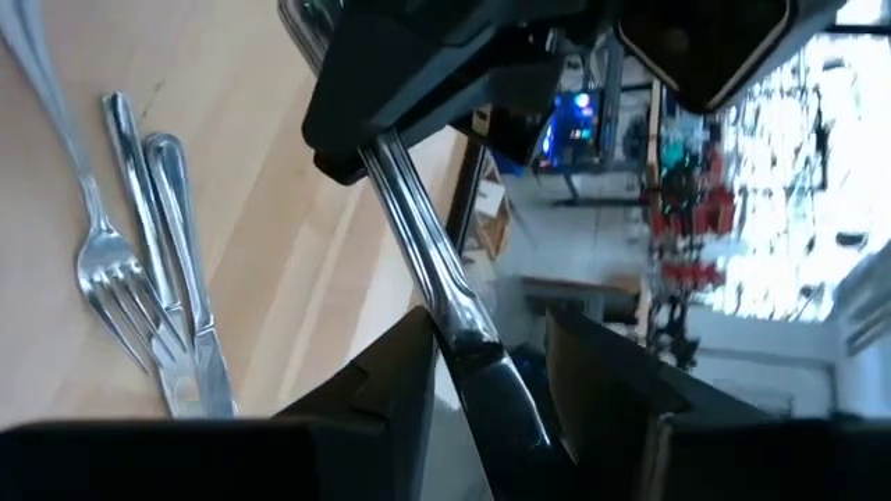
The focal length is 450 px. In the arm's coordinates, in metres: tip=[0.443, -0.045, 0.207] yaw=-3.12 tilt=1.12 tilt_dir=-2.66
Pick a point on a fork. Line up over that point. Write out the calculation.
Fork: pixel (119, 291)
Where the gripper would land: (74, 297)
Offset right in the picture ≈ 0.017 m
Offset up in the picture ≈ 0.003 m
Picture right, in the arm's axes = (cos(yaw), sin(yaw)) = (cos(-3.12), sin(-3.12)) = (-1.000, -0.022)
Picture up, in the arm's axes = (-sin(yaw), cos(yaw)) = (0.022, -1.000)
Move = offset right · picture right + offset up · picture up = 0.017 · (-1.000, -0.022) + 0.003 · (0.022, -1.000) = (-0.017, -0.003) m
New position = tip + move = (0.443, -0.045) + (-0.017, -0.003) = (0.426, -0.048) m
Length of the move = √((-0.017)² + (-0.003)²) = 0.017 m
Already lined up (within 0.02 m)? 0.017 < 0.02, so yes
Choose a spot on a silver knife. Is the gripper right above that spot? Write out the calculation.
Silver knife: pixel (164, 155)
Where the gripper would land: (74, 297)
Offset right in the picture ≈ 0.035 m
Offset up in the picture ≈ 0.075 m
Picture right, in the arm's axes = (cos(yaw), sin(yaw)) = (cos(-3.12), sin(-3.12)) = (-1.000, -0.022)
Picture up, in the arm's axes = (-sin(yaw), cos(yaw)) = (0.022, -1.000)
Move = offset right · picture right + offset up · picture up = 0.035 · (-1.000, -0.022) + 0.075 · (0.022, -1.000) = (-0.033, -0.076) m
New position = tip + move = (0.443, -0.045) + (-0.033, -0.076) = (0.410, -0.121) m
Length of the move = √((-0.033)² + (-0.076)²) = 0.083 m
Lined up (within 0.02 m)? 0.083 ≥ 0.02, so no
